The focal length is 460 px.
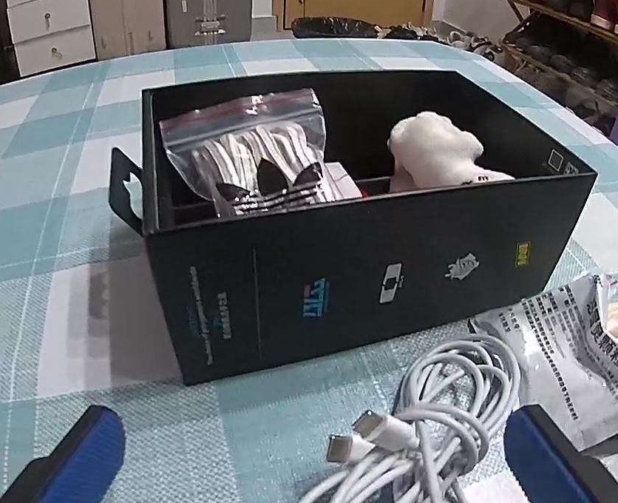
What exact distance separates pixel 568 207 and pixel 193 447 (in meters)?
0.18

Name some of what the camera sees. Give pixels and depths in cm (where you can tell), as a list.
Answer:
- white plush [436, 150]: 20.9 cm
- coiled white cable [408, 473]
- black box [356, 258]: 14.8 cm

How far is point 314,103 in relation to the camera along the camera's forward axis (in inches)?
8.74

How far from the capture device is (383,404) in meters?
0.16

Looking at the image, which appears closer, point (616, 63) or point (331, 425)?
point (331, 425)

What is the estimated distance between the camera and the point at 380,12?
226.3 centimetres

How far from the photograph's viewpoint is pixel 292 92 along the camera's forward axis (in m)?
0.22

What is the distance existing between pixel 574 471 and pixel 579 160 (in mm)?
146

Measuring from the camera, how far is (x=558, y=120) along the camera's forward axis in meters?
0.40

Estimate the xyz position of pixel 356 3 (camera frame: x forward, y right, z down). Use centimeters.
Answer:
(219.7, 25.2, -135.1)

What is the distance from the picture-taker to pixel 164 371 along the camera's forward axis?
0.17 m

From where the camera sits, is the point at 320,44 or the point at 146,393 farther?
the point at 320,44

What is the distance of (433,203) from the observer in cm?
14.4

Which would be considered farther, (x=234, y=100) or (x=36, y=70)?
(x=36, y=70)

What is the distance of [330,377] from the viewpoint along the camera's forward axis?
0.17 m

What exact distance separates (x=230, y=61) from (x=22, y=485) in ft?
1.55

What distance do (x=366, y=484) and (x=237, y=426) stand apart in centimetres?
6.4

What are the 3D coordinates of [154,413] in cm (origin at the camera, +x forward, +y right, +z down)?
(15.3, -5.7, 5.9)
